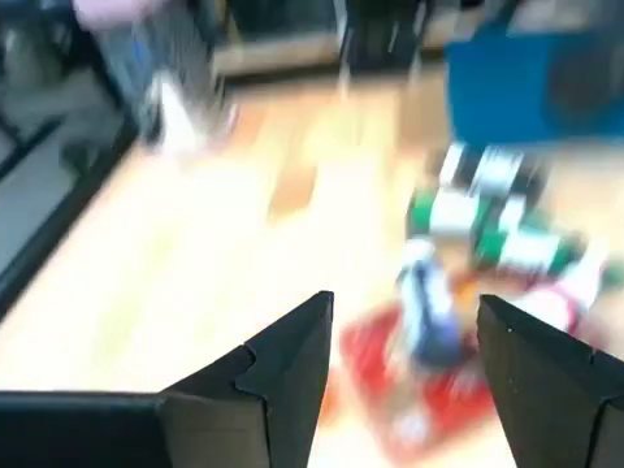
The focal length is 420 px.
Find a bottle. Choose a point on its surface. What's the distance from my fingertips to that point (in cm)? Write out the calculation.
Where the fingertips would meet: at (402, 312), depth ≈ 11.0 cm
Bottle: at (492, 170), depth ≈ 40.3 cm
Ahead = object depth − fingertip depth = 40.3 − 11.0 = 29.3 cm
Right of the fingertips ≈ 11.3 cm
Down from the fingertips ≈ -8.4 cm
Straight-line distance = √(ahead² + right² + down²) = √(29.3² + 11.3² + (-8.4)²) = 32.5 cm
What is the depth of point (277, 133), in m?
0.573
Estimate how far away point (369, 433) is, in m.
0.278
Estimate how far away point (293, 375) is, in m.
0.070
